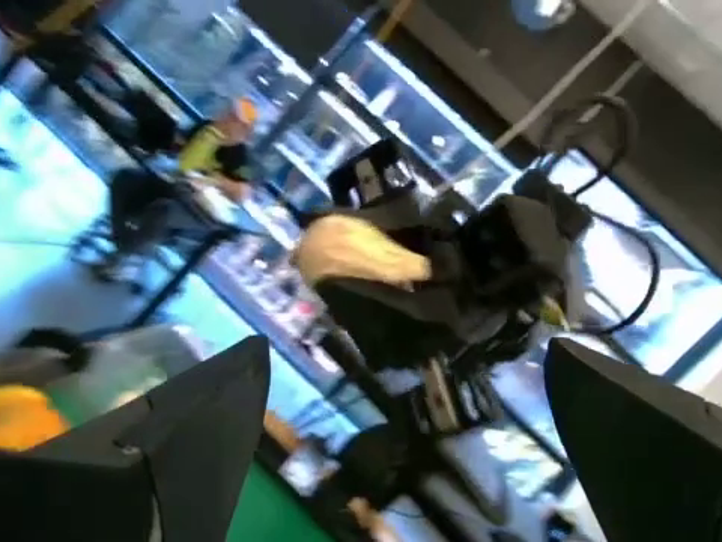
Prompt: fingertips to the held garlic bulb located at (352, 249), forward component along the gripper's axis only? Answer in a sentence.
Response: Along the gripper's pointing direction, the held garlic bulb located at (352, 249) lies ahead of the fingertips by 0.105 meters.

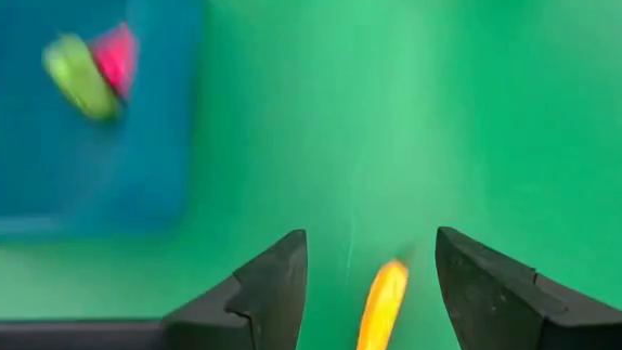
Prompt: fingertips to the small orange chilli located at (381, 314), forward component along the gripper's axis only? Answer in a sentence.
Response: Along the gripper's pointing direction, the small orange chilli located at (381, 314) lies ahead of the fingertips by 0.034 meters.

